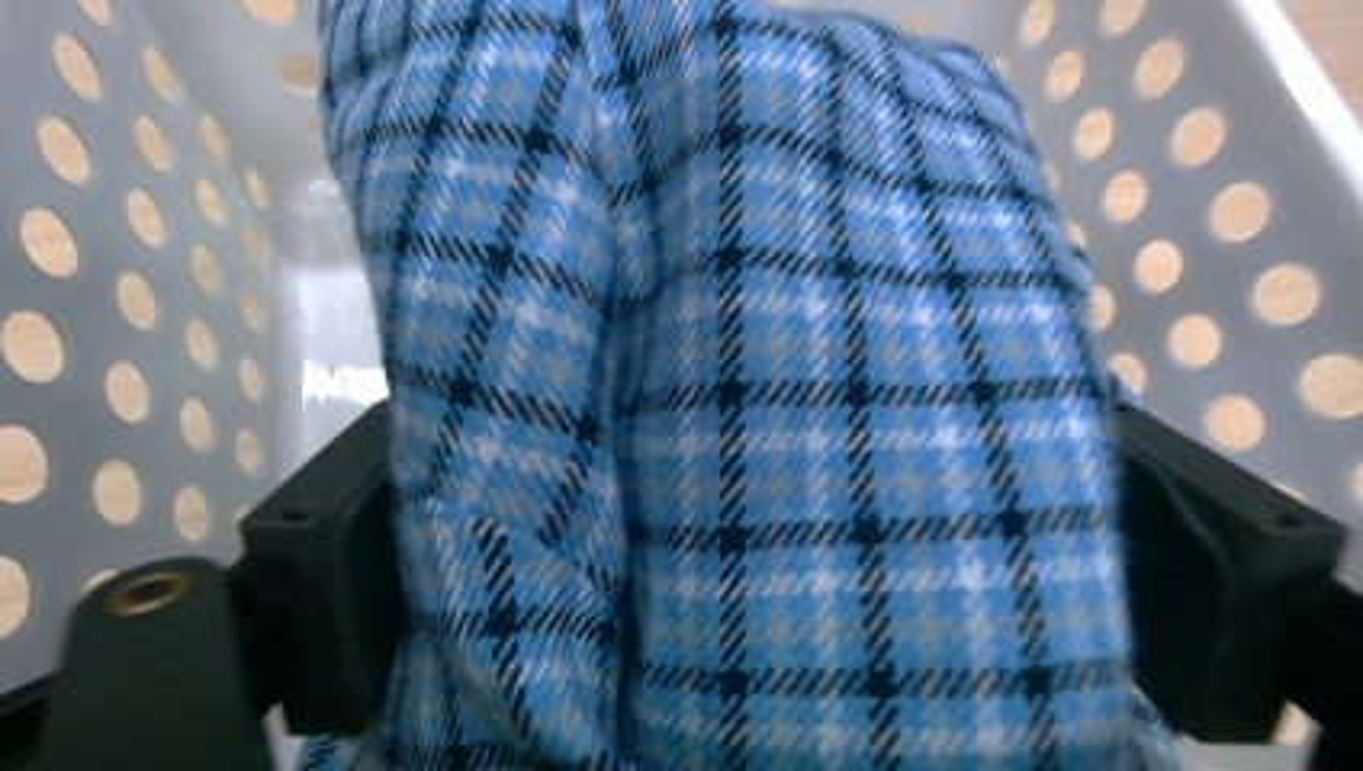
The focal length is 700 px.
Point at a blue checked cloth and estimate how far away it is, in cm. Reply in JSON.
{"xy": [753, 470], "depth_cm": 5.4}
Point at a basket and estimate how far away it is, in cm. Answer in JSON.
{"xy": [191, 345], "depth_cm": 11.2}
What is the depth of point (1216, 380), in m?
0.109
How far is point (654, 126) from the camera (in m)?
0.062
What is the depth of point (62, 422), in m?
0.083
